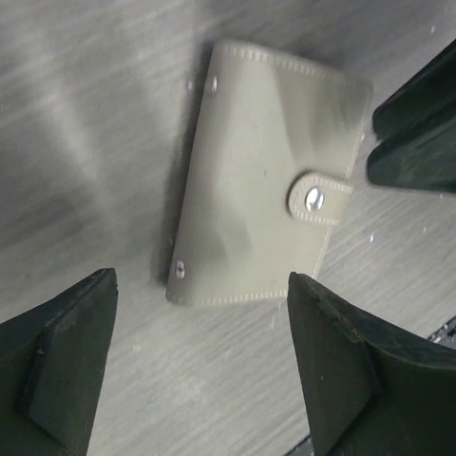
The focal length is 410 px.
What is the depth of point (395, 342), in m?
0.083
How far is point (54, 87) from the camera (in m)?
0.133
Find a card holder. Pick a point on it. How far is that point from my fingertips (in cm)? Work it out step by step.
Where the fingertips would meet: at (199, 279), depth ≈ 14.9 cm
Card holder: at (284, 106), depth ≈ 15.8 cm
Ahead = object depth − fingertip depth = 15.8 − 14.9 = 0.9 cm
Right of the fingertips ≈ 3.3 cm
Down from the fingertips ≈ -6.6 cm
Distance = √(ahead² + right² + down²) = √(0.9² + 3.3² + (-6.6)²) = 7.4 cm
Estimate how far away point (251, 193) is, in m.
0.165
